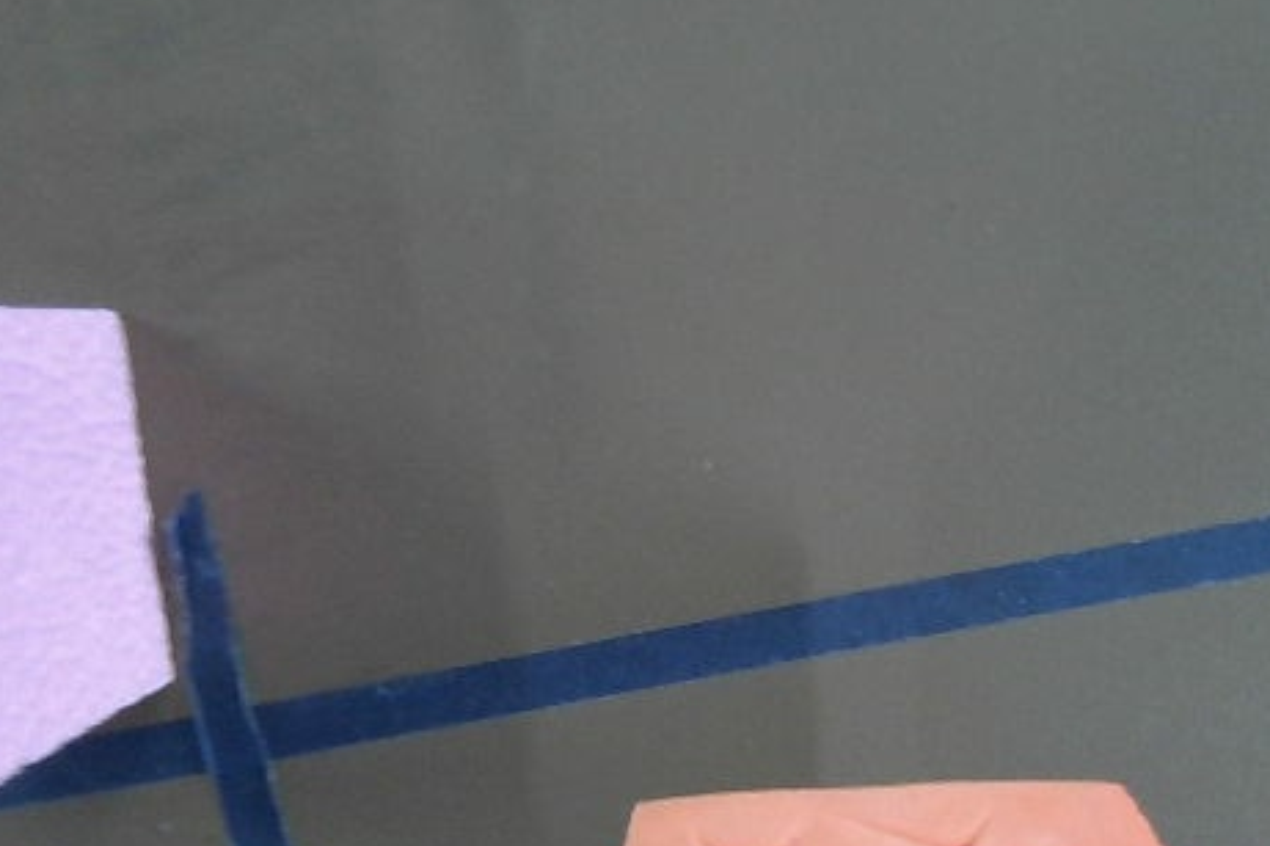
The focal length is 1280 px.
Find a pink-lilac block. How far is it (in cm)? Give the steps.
Location: (50, 596)
Opposite edges: (55, 310), (55, 750)
Size in pixels = 750 - 310 = 440 px
Real size ~ 6.2 cm
Depth = focal length * real size / size in pixels = 1280 * 6.2 / 440 = 18.0 cm
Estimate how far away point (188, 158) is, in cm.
20.2
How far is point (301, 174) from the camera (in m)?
0.203
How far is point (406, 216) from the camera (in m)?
0.205
